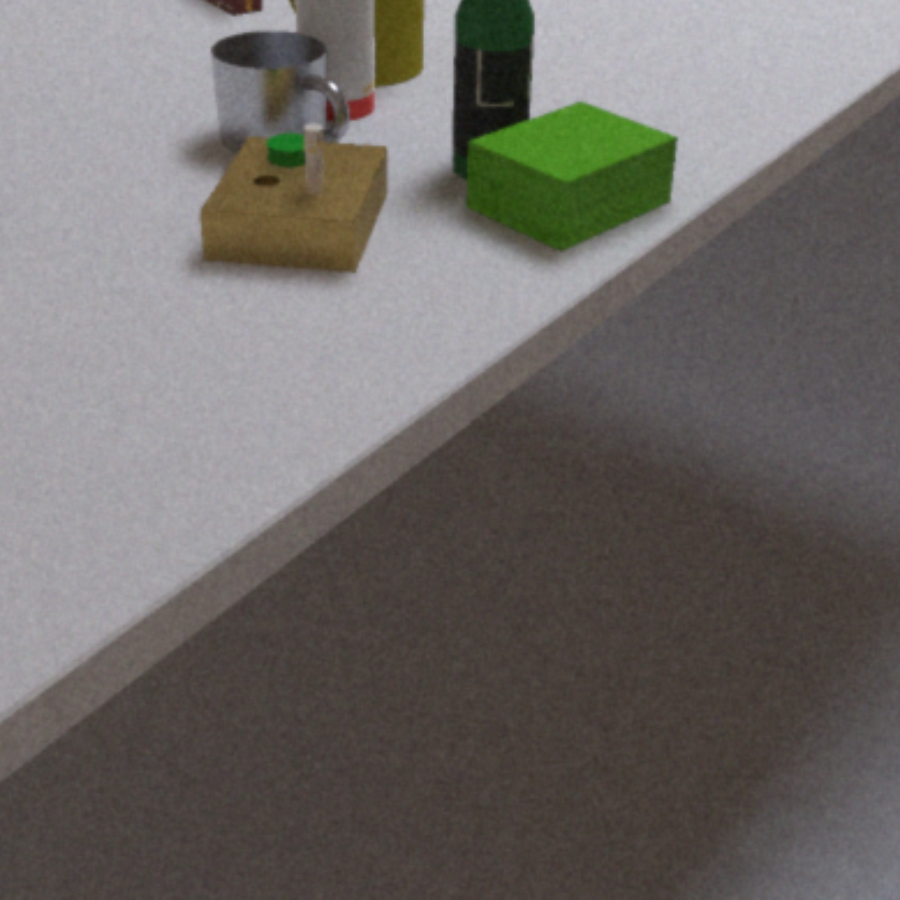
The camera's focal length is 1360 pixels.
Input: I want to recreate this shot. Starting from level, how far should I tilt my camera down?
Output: About 36 degrees
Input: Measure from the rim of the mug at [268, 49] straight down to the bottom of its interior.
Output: About 5.8 cm
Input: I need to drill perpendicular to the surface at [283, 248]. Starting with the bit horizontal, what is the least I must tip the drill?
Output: About 0 degrees
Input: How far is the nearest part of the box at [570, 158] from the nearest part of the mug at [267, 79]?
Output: About 9.4 cm
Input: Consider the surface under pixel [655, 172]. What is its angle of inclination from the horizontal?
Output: About 90 degrees
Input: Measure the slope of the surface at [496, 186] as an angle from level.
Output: About 90 degrees
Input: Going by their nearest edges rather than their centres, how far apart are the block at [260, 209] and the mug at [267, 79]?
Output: About 2.8 cm
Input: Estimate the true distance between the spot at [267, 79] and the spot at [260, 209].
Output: About 14.2 cm
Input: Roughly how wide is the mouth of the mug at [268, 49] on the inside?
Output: About 7.4 cm
